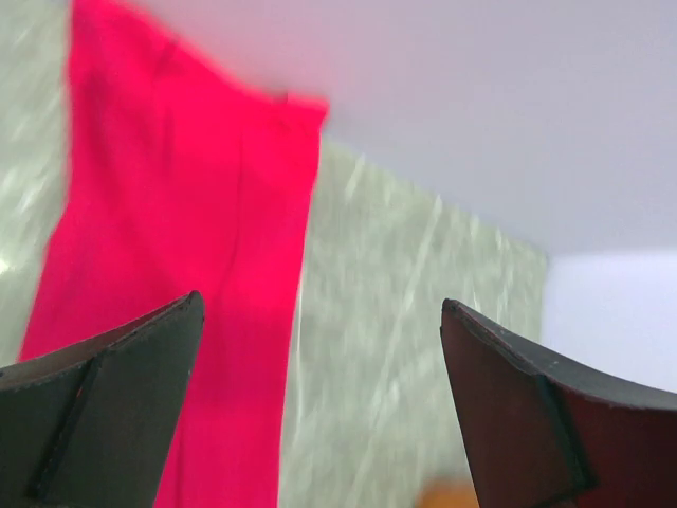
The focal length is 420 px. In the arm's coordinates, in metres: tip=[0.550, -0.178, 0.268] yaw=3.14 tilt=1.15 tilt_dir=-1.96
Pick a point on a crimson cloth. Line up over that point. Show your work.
Crimson cloth: pixel (194, 166)
Spot straight below the gripper: (137, 305)
Offset right in the picture ≈ 0.039 m
Offset up in the picture ≈ 0.126 m
Picture right, in the arm's axes = (cos(yaw), sin(yaw)) = (cos(3.14), sin(3.14)) = (-1.000, 0.002)
Picture up, in the arm's axes = (-sin(yaw), cos(yaw)) = (-0.002, -1.000)
Move = offset right × picture right + offset up × picture up = 0.039 × (-1.000, 0.002) + 0.126 × (-0.002, -1.000) = (-0.039, -0.126) m
Goal = tip + move = (0.550, -0.178) + (-0.039, -0.126) = (0.511, -0.304) m
Length of the move = √((-0.039)² + (-0.126)²) = 0.132 m
Lined up to begin with (within 0.02 m)? 0.132 ≥ 0.02, so no
